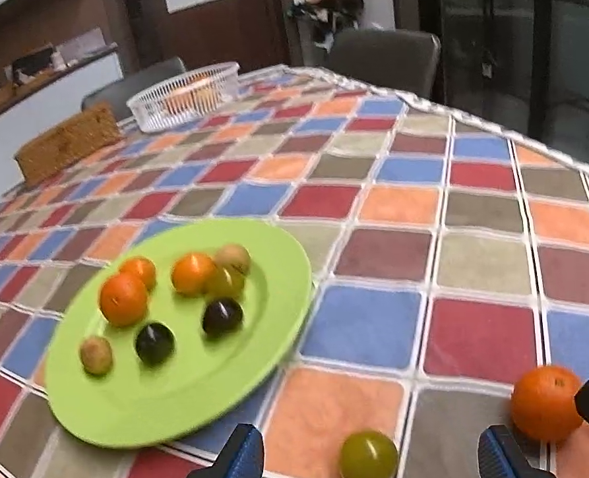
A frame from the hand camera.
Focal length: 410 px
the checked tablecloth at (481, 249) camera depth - 292mm
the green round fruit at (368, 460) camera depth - 156mm
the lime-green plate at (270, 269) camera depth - 299mm
